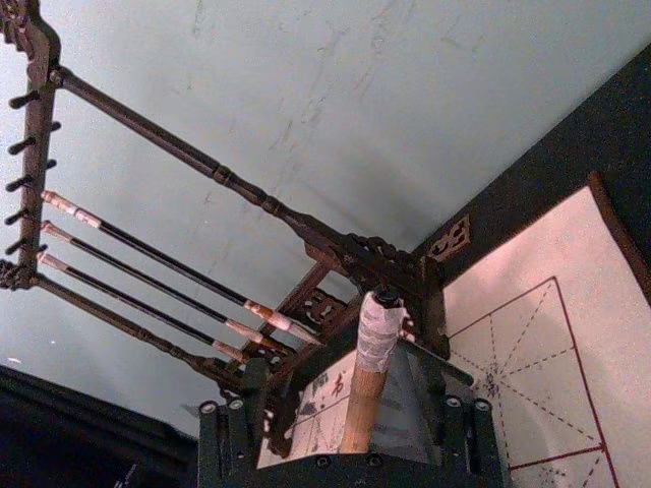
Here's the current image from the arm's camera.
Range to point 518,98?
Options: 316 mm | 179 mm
316 mm
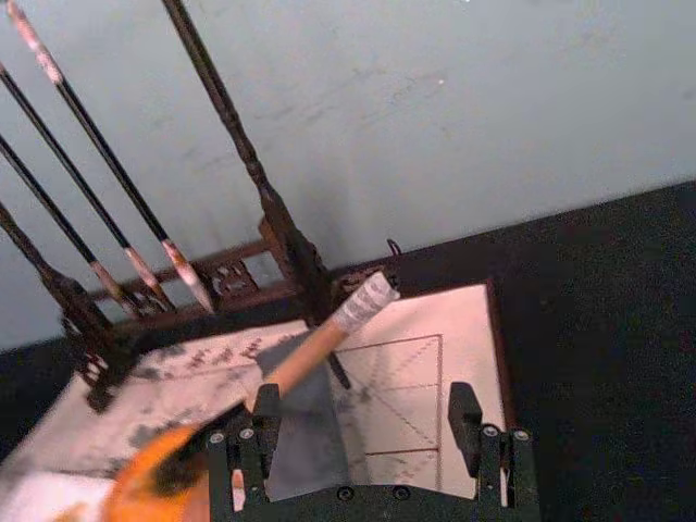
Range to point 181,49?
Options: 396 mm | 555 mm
396 mm
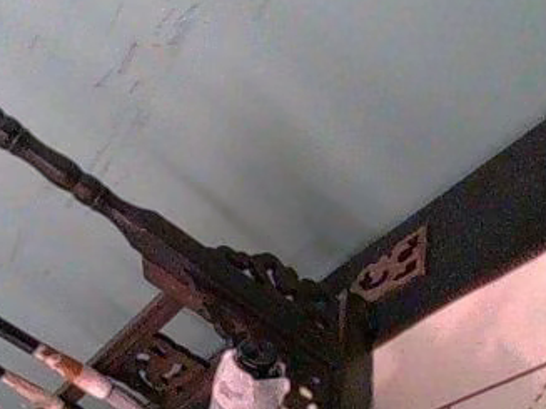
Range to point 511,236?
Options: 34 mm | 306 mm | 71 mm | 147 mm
306 mm
